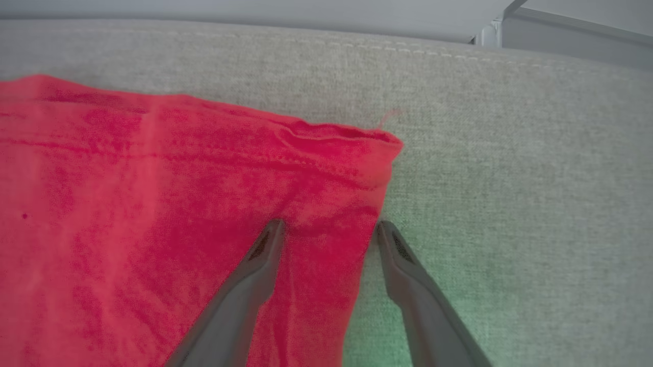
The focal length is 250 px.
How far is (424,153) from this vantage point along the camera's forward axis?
119 millimetres

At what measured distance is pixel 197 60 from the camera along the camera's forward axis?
4.73 inches

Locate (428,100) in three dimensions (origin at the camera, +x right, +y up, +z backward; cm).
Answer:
(5.0, 3.9, -12.0)

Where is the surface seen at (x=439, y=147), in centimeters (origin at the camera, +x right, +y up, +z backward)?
(5.4, 1.7, -11.8)

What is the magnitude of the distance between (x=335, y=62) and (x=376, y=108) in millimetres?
29

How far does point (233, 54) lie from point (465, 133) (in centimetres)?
11.8

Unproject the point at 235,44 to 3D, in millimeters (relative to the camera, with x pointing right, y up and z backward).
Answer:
(-43, 68, -121)

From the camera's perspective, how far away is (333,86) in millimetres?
119

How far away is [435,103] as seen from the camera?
0.393ft

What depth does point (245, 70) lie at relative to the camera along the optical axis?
0.120 meters

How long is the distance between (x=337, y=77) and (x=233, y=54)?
2.05 inches

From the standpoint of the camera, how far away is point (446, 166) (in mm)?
117

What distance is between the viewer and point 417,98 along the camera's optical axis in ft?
0.392

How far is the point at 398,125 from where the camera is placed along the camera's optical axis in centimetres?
11.8

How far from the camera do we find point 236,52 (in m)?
0.121
